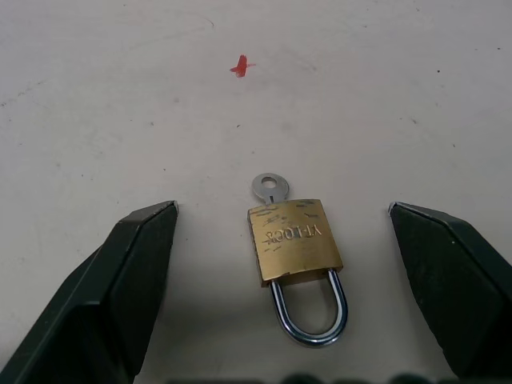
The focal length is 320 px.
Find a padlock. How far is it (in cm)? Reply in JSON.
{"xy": [296, 248], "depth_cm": 8.9}
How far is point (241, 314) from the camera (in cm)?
8.7
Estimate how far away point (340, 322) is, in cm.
8.3
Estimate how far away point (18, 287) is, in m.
0.087
